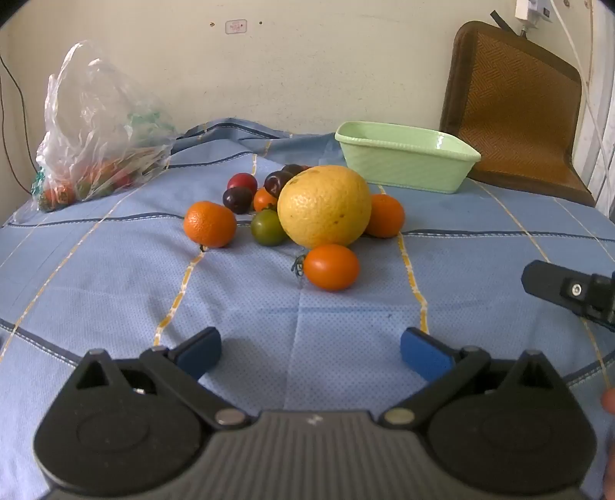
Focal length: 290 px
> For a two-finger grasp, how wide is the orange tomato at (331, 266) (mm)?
34 millimeters
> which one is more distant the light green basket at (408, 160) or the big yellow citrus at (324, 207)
the light green basket
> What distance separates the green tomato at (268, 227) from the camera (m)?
0.204 meters
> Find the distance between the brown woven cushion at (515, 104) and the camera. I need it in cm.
36.8 centimeters
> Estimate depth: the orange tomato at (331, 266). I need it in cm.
16.9 centimeters
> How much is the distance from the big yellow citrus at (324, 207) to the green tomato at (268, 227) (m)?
0.051 meters
